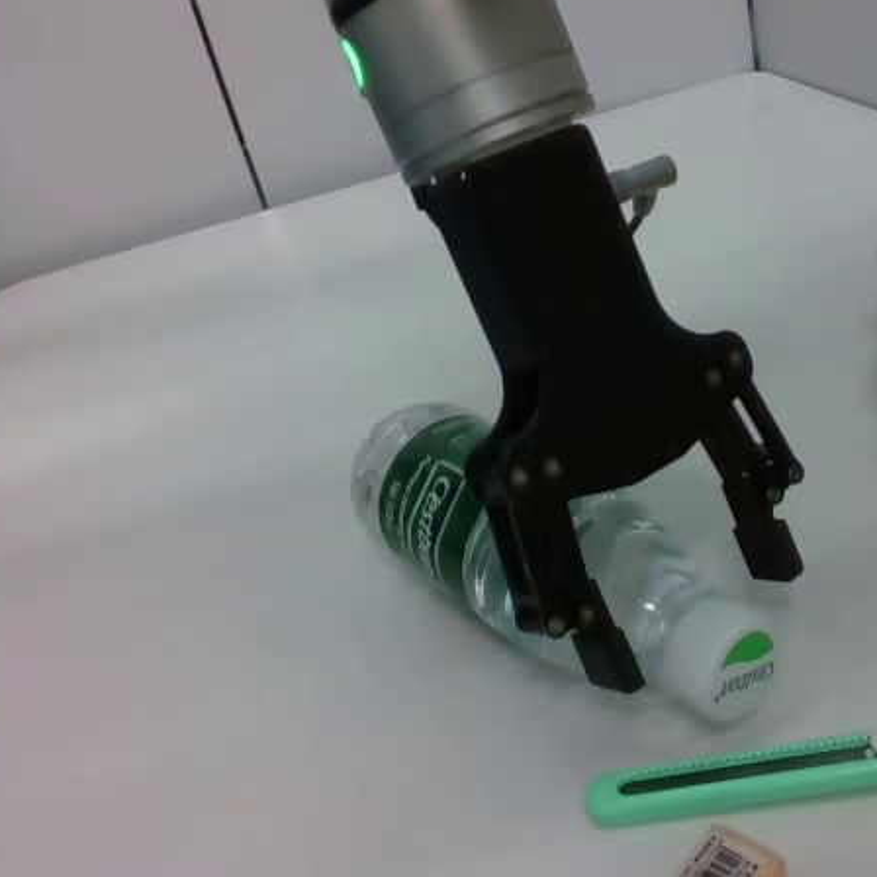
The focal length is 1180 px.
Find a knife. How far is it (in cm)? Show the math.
Position in the image: (817, 770)
Endpoints: (814, 740), (823, 796)
Size in the image = √((823 − 814)² + (796 − 740)²) = 57 px
Physical size ≈ 1.6 cm
Depth = focal length × physical size / size in the image = 1180 × 1.6 / 57 = 33.1 cm
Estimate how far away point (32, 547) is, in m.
0.518
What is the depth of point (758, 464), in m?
0.360
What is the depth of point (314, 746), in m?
0.381
